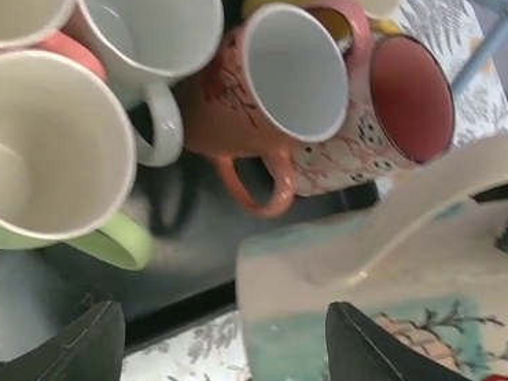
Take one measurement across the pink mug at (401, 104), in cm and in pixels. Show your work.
Physical size ≈ 10.6 cm
Endpoints: (342, 188), (434, 59)
Apparent size = √((434 - 342)² + (188 - 59)²) = 158 px
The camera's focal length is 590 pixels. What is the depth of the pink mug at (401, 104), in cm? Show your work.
Depth = focal length × physical size / apparent size = 590 × 10.6 / 158 = 39.6 cm
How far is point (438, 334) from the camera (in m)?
0.207
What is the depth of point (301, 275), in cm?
22.7
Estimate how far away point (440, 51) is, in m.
0.617
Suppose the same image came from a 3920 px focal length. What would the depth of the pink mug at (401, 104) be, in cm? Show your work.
Depth = focal length × physical size / apparent size = 3920 × 10.6 / 158 = 263.0 cm
